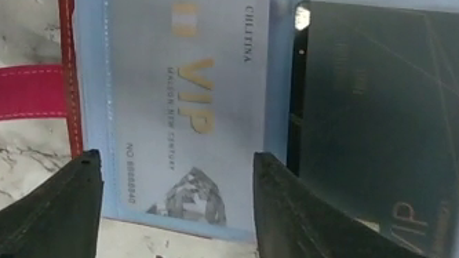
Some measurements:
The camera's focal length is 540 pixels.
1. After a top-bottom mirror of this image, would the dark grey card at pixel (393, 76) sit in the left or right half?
right
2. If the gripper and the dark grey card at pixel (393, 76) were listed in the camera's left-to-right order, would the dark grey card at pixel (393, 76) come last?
yes
